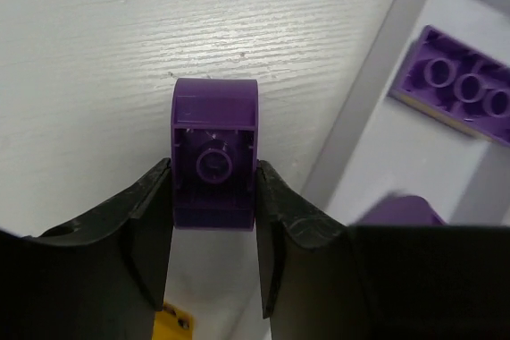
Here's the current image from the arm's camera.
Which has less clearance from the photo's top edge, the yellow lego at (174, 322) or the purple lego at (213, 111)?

the purple lego

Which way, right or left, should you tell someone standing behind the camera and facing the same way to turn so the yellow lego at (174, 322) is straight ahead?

left

